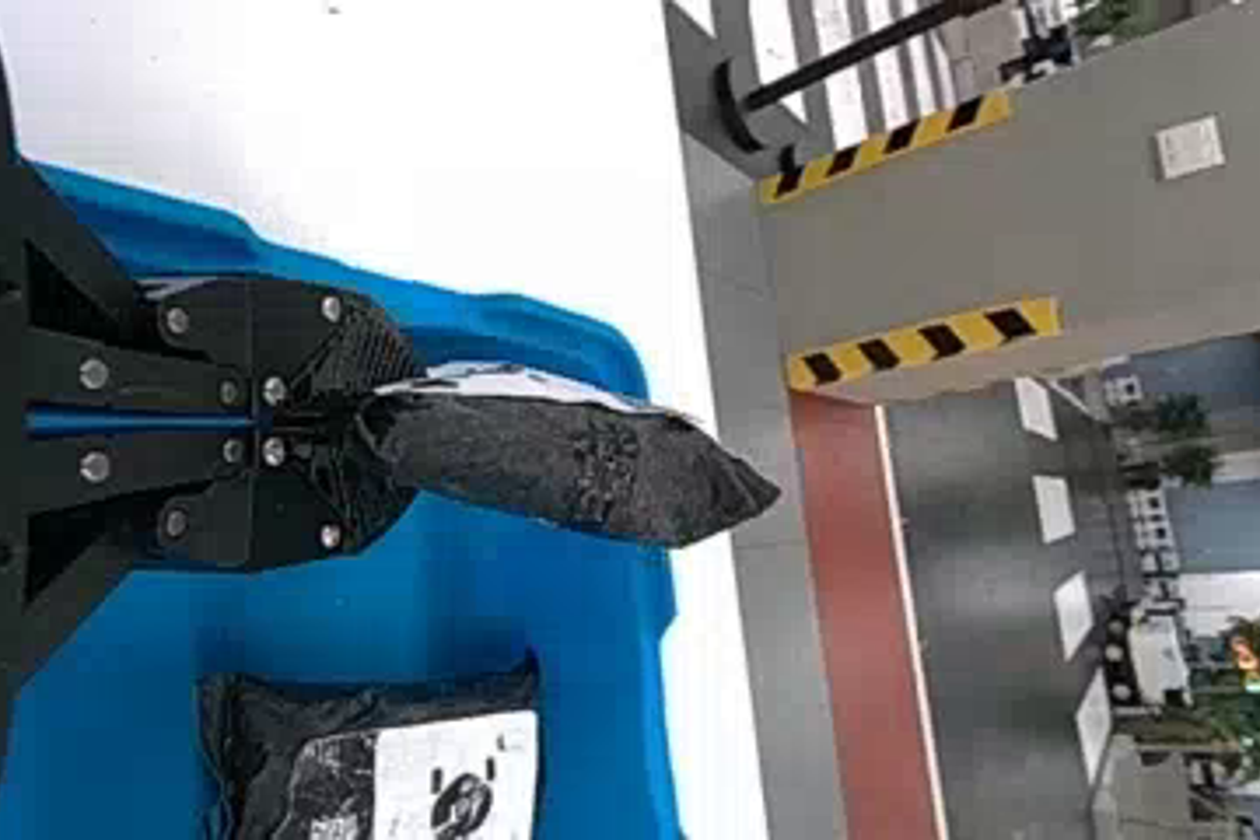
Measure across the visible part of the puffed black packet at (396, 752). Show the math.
Real span ≈ 10.6 cm
Edge pixels: (209, 760), (538, 746)
Span in pixels = √((538 - 209)² + (760 - 746)²) = 329 px
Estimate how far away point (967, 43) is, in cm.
695.7
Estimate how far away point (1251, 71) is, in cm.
181.2
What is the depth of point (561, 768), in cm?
29.9
